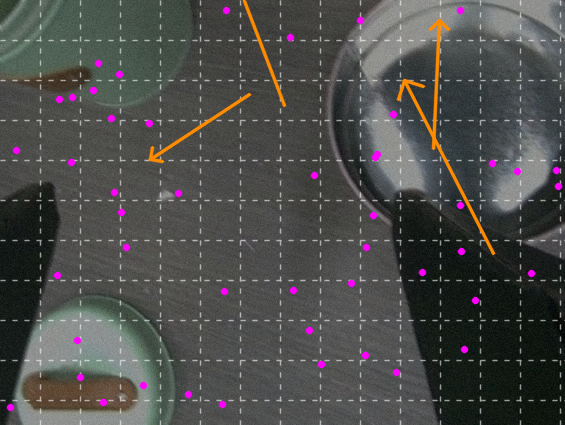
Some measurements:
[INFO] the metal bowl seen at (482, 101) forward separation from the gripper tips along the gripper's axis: 0.136 m.
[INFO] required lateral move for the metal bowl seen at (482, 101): Right.
